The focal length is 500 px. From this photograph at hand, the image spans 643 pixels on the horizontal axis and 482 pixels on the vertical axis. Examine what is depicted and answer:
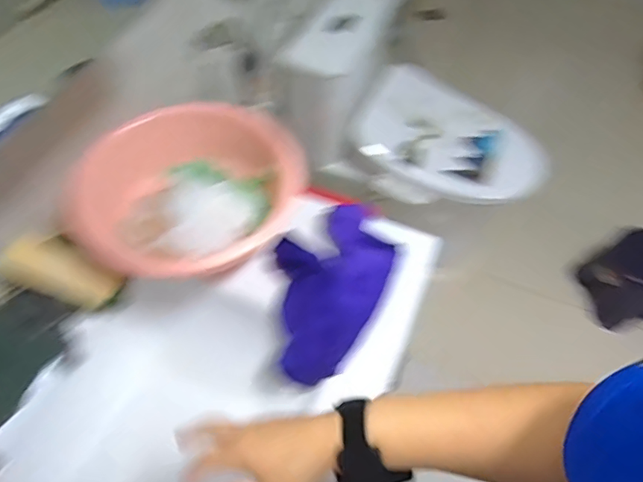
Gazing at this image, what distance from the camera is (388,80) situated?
1369mm

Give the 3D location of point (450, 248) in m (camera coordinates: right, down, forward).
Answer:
(0.396, 0.024, 1.522)

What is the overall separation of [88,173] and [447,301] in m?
1.17

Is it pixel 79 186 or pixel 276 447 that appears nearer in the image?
pixel 276 447

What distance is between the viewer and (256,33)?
1.07m

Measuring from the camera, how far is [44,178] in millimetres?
658

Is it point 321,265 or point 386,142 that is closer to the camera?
point 321,265

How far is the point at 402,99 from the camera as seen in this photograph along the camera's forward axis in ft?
4.54

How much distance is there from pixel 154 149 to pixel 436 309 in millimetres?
1110

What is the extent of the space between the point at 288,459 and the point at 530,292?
1.27 metres

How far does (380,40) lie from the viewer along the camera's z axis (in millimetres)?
1353

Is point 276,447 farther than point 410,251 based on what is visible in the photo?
No

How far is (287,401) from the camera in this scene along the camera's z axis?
70.2 centimetres

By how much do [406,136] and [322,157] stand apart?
252 mm

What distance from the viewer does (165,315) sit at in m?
0.66

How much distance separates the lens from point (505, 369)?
1.54 meters

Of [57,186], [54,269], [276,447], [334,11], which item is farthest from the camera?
[334,11]

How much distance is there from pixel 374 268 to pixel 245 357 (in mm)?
219

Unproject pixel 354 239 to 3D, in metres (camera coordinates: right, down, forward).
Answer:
(0.046, -0.002, 0.683)

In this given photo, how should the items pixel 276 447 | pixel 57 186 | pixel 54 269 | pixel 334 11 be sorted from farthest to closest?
pixel 334 11 > pixel 57 186 > pixel 54 269 > pixel 276 447

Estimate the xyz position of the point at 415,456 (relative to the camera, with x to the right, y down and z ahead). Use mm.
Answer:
(75, 170, 394)

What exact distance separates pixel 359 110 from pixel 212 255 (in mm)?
857

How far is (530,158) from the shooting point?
1.38 meters
